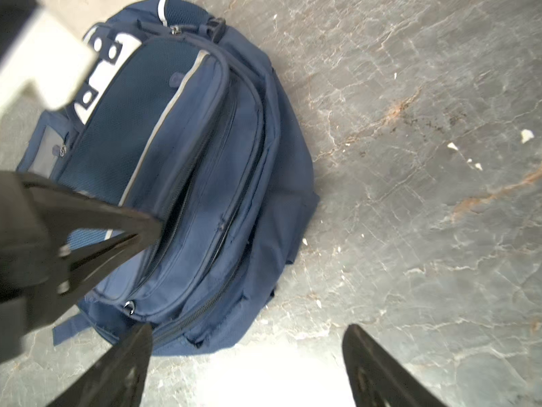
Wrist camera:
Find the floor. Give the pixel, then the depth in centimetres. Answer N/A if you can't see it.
<271, 373>, 22.6 cm

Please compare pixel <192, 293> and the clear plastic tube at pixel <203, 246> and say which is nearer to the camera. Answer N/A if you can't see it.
N/A

